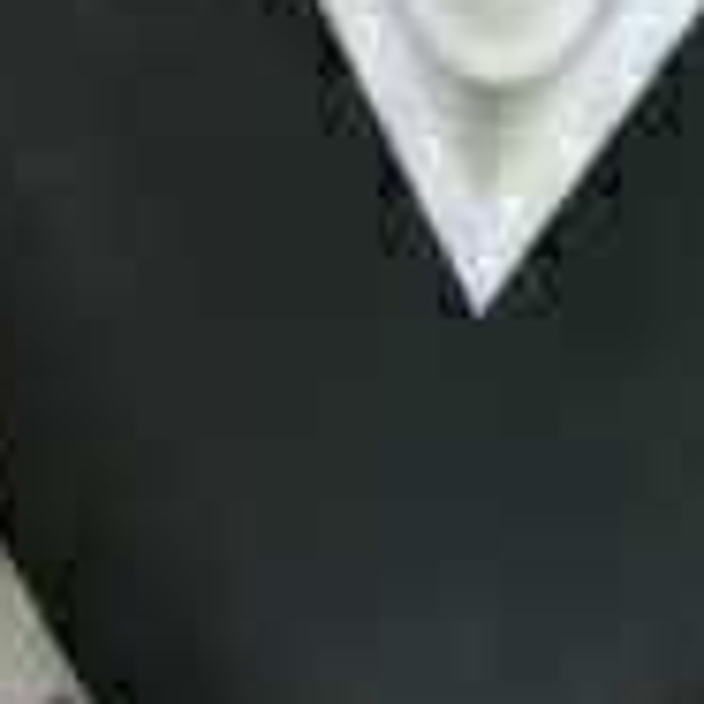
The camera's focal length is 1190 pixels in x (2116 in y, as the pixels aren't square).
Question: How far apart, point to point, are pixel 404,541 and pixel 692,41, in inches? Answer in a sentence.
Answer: The actual distance between pixel 404,541 and pixel 692,41 is close to 2.8 inches.

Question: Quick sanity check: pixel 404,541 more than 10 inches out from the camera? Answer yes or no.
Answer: No

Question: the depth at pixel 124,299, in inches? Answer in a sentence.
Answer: The depth of pixel 124,299 is 8.2 inches.

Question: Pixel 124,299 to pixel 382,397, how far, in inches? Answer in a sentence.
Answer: Pixel 124,299 and pixel 382,397 sit about 1.7 inches from each other.

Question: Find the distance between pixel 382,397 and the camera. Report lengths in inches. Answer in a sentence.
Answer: In camera coordinates, pixel 382,397 has a depth of 8.2 inches.

